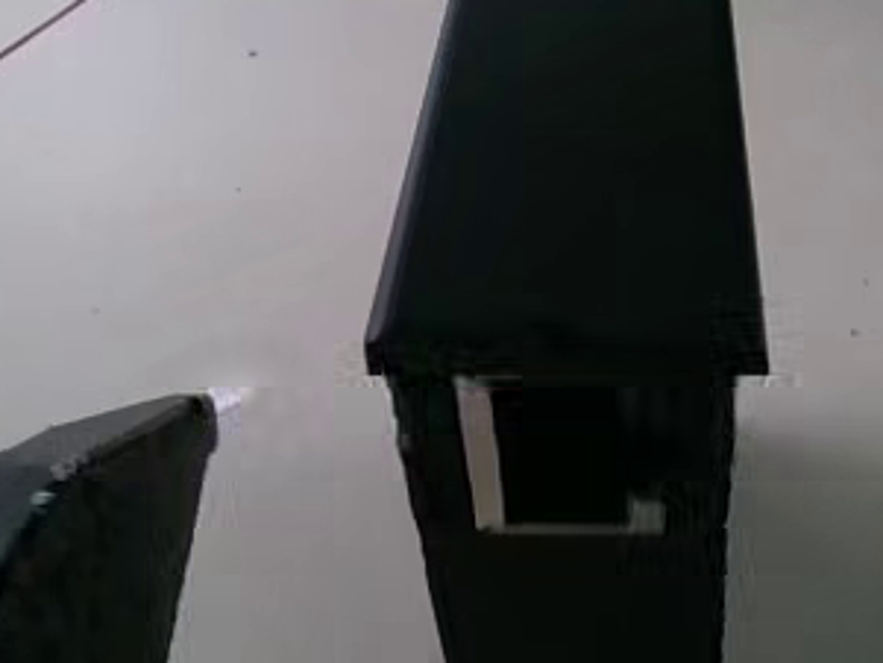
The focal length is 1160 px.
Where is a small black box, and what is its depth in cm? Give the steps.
Position in the image: (564, 332)
Edges: (368, 362), (767, 362)
Size in pixels = 767 − 368 = 399 px
Physical size ≈ 2.5 cm
Depth = focal length × physical size ÷ size in pixels = 1160 × 2.5 ÷ 399 = 7.3 cm
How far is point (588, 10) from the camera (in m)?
0.10
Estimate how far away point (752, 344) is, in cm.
6.9
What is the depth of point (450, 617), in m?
0.08
